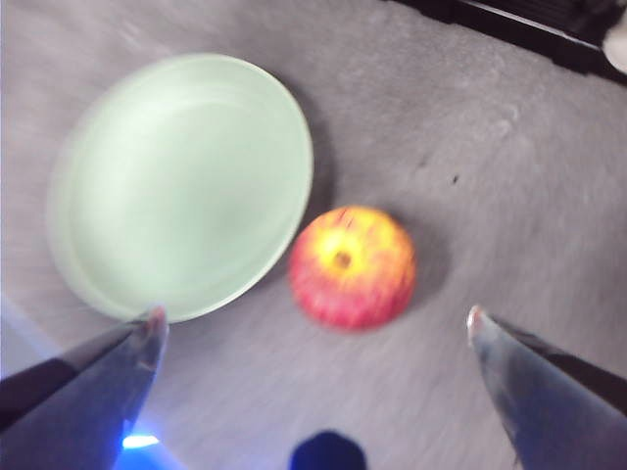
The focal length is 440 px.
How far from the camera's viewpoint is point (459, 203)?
0.289m

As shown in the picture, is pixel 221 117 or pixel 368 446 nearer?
pixel 368 446

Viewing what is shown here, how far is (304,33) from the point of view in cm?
35.4

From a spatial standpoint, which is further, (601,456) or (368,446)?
(368,446)

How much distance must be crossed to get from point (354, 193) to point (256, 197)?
7.2 cm

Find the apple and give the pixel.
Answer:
(353,265)

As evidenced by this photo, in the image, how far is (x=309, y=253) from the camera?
0.790 ft

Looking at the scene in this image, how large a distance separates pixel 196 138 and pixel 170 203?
0.056 m

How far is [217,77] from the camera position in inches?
14.00

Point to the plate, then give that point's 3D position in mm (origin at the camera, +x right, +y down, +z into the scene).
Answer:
[180, 181], at (-109, -40, 344)

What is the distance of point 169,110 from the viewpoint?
36.5cm

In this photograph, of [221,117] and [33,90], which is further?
[33,90]

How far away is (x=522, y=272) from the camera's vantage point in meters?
0.270

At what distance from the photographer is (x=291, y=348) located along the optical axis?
292 mm

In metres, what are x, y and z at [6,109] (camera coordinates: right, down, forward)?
(-0.292, -0.116, 0.410)

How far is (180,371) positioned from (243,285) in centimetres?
7.8

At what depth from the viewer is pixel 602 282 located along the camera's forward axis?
0.259m

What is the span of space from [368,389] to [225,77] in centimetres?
25.6

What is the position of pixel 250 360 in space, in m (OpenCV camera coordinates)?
(-0.047, 0.085, 0.296)
